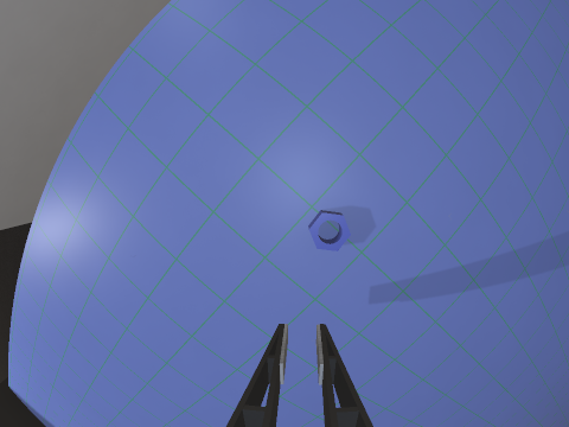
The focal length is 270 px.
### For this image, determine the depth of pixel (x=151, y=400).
~0.177 m

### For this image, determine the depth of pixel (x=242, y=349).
~0.162 m

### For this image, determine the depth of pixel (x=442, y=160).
~0.139 m

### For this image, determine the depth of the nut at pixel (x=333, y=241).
~0.142 m

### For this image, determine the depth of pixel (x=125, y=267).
~0.158 m

